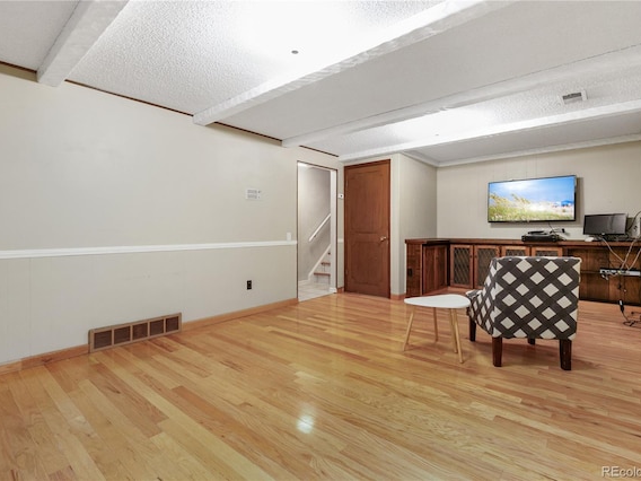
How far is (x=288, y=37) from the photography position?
223cm

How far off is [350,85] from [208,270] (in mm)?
2553

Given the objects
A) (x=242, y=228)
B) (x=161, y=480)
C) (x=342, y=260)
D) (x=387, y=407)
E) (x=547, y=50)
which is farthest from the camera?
(x=342, y=260)

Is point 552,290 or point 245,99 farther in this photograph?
point 245,99

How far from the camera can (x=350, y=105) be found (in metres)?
3.43

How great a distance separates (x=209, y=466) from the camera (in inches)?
59.1

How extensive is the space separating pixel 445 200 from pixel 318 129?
3434 mm

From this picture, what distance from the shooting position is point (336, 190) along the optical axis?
18.8ft

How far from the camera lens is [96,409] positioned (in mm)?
1976

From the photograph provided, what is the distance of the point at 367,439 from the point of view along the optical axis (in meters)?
1.71

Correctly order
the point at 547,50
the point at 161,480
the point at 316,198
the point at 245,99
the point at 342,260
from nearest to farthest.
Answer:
the point at 161,480
the point at 547,50
the point at 245,99
the point at 342,260
the point at 316,198

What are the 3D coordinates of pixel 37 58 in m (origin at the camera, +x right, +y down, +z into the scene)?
(-2.15, -1.39, 2.42)

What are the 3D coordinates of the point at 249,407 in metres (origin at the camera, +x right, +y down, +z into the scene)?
(-0.44, 1.04, 2.01)

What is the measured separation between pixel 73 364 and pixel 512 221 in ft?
20.9

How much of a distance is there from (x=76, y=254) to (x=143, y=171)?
1010 mm

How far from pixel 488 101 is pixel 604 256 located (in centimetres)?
316

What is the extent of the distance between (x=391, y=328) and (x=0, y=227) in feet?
12.1

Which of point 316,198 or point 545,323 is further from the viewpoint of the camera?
point 316,198

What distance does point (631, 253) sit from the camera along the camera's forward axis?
4.47 meters

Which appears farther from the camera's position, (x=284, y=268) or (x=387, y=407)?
(x=284, y=268)

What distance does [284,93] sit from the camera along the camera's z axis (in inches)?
114

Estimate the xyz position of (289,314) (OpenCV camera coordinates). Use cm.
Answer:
(-42, 99, 432)

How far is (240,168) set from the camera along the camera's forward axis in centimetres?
419
